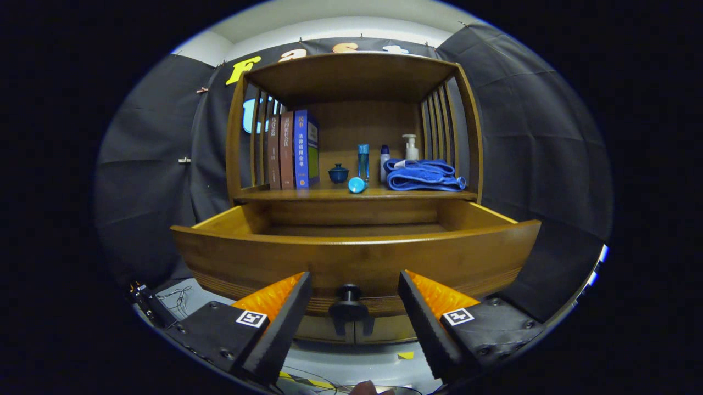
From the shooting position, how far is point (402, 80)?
39.5cm

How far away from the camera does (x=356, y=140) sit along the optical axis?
0.636 m

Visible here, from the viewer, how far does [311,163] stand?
55.9 cm

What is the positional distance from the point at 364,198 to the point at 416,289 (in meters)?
0.232

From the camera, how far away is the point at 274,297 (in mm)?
96

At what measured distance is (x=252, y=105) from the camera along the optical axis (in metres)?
0.871

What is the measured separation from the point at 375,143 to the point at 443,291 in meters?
0.629

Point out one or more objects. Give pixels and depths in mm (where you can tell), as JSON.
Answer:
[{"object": "dark cap", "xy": [385, 149], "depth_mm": 546}, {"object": "brown wooden cabinet", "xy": [357, 71], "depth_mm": 353}, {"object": "small dark blue lidded cup", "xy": [338, 174], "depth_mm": 567}, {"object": "curved brown wooden drawer", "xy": [263, 258]}, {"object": "tall clear blue bottle", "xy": [363, 154]}, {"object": "folded blue towel", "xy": [425, 176], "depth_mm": 362}]

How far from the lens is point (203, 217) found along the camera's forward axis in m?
0.998

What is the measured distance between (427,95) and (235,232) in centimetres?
73.2

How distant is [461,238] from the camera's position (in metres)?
0.152

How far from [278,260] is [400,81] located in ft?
1.926

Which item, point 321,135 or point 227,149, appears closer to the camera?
point 227,149

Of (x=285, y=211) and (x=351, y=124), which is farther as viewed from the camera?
(x=351, y=124)

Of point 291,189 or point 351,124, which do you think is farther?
point 351,124

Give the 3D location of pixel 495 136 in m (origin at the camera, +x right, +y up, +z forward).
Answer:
(0.718, 0.399, 0.645)

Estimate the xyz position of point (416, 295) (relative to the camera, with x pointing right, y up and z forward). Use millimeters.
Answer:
(40, -69, 100)

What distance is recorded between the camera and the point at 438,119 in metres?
0.459
